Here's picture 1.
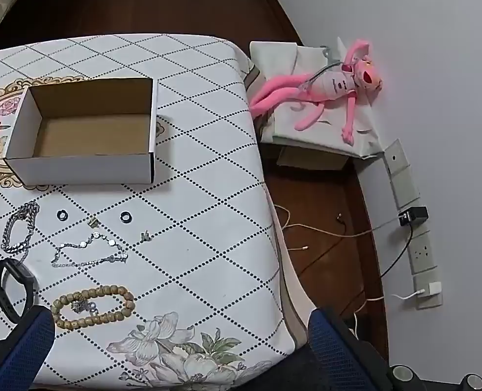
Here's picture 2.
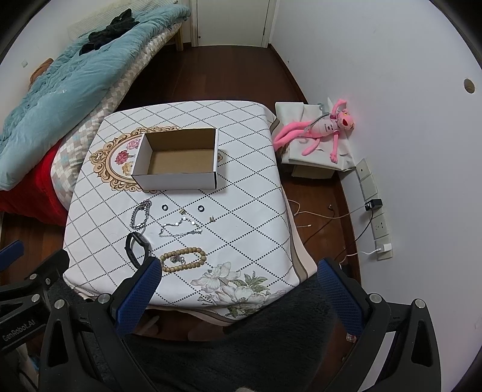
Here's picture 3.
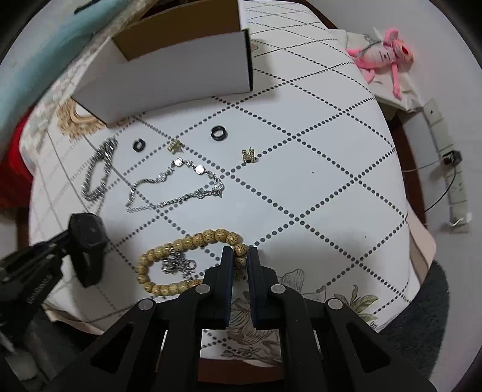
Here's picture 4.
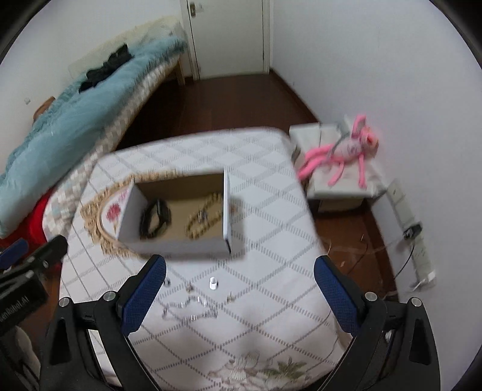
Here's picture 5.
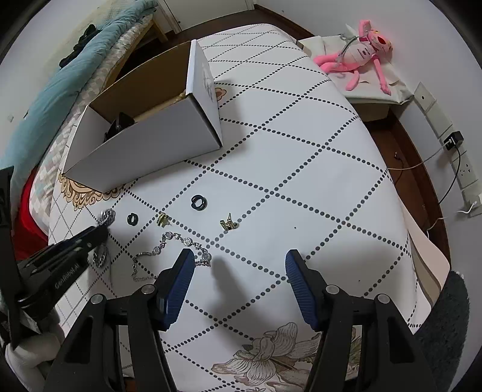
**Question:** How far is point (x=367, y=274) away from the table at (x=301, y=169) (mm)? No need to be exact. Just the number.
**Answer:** 102

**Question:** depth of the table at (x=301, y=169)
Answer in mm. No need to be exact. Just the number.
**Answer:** 148

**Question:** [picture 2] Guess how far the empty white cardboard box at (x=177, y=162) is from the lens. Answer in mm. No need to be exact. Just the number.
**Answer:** 428

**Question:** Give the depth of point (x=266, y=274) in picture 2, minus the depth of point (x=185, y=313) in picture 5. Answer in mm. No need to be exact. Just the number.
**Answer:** 211

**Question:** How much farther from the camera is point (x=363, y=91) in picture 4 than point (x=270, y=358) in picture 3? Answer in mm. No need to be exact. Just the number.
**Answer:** 464

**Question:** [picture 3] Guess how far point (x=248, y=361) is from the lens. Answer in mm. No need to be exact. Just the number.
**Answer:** 113

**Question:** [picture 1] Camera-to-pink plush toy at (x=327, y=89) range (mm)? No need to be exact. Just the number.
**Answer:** 842

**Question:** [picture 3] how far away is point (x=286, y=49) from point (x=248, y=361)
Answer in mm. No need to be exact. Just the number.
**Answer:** 333

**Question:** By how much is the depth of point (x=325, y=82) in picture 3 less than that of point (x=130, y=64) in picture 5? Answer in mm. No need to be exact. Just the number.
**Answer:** 1044

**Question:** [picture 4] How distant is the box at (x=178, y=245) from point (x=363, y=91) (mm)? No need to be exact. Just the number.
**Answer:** 910

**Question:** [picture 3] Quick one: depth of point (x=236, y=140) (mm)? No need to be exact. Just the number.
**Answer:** 150

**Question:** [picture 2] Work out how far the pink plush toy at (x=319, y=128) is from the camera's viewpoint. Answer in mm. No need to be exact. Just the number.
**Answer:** 792

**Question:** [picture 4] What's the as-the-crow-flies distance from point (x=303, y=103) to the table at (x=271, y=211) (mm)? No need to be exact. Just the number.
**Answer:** 1322

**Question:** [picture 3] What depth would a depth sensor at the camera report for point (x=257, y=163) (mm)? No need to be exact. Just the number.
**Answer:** 145

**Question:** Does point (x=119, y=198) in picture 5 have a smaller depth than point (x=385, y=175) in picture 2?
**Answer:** yes

